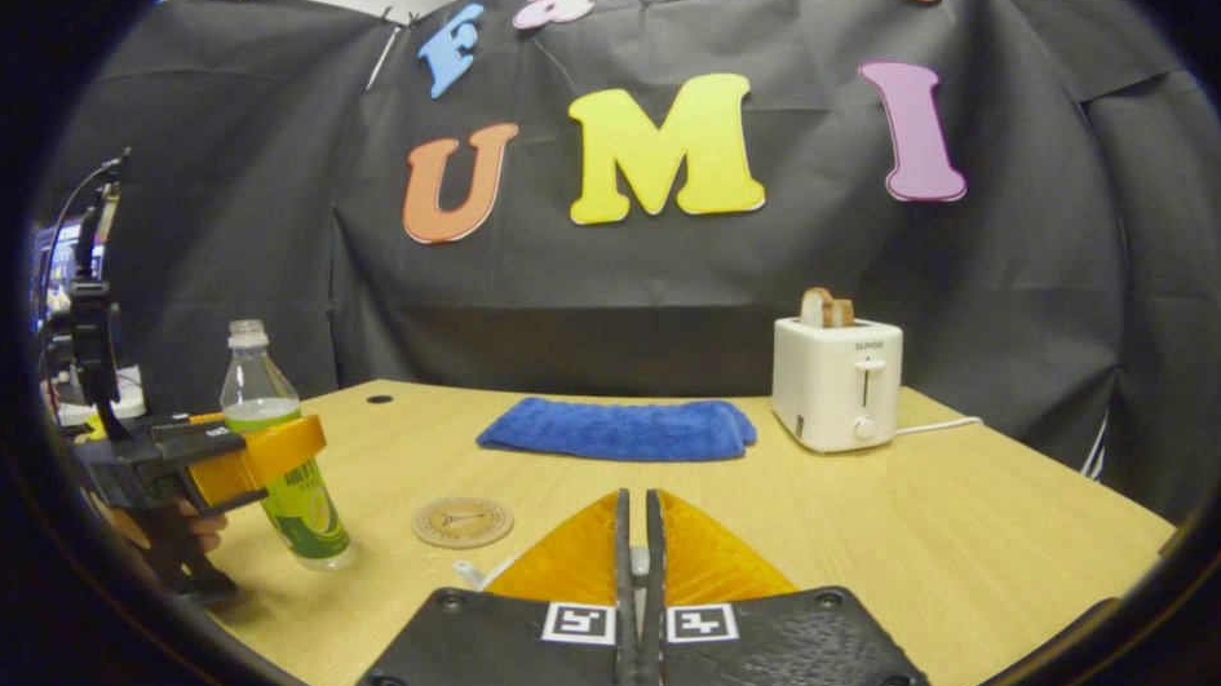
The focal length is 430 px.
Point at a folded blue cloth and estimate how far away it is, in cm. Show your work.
Location: (615, 430)
Edge pixels: (487, 428), (756, 432)
Size in pixels = sqrt((756 - 487)**2 + (432 - 428)**2) = 269 px
Actual size ~ 38.2 cm
Distance from the camera = focal length * actual size / size in pixels = 430 * 38.2 / 269 = 61.1 cm
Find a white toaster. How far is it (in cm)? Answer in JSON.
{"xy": [836, 385], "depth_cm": 45.7}
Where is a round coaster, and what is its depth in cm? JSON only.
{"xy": [461, 521], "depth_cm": 33.9}
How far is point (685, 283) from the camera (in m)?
0.74
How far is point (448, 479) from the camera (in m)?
0.43
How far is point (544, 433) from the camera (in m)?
0.58
